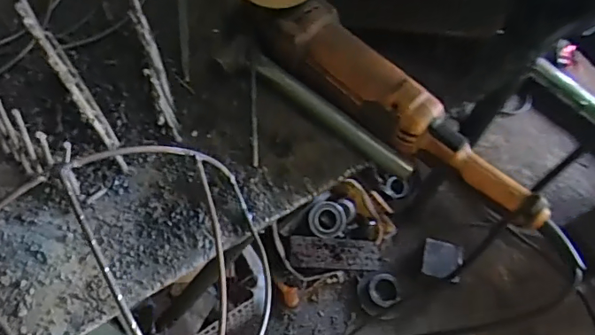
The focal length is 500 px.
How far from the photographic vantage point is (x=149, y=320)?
73.7 cm

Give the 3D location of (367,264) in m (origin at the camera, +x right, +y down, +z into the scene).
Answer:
(0.165, 0.227, 1.162)

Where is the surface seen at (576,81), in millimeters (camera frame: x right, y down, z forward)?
(893, -276, 1586)

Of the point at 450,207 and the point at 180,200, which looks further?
the point at 450,207

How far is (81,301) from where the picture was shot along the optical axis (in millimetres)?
415

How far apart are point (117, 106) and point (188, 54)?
0.318 ft

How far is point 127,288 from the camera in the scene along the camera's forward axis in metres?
0.425

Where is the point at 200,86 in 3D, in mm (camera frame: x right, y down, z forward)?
(-104, -87, 535)

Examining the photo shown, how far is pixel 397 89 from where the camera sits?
1.539 feet

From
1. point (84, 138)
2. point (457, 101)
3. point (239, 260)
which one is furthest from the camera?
point (239, 260)

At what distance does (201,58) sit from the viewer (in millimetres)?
548

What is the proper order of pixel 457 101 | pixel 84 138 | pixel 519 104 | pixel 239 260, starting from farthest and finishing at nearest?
pixel 519 104, pixel 239 260, pixel 457 101, pixel 84 138

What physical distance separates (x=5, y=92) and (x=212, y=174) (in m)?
0.236

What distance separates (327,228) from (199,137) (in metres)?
0.716

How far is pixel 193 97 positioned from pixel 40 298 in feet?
0.794

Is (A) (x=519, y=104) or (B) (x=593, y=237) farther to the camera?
(A) (x=519, y=104)

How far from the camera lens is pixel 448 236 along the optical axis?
137.9 cm

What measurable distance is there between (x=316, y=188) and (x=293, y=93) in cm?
10.5

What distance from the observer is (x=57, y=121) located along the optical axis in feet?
1.639

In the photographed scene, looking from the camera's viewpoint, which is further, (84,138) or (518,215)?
(84,138)

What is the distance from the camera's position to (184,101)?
1.756 feet

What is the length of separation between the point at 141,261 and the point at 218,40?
0.269 meters

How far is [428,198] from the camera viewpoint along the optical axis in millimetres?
1364
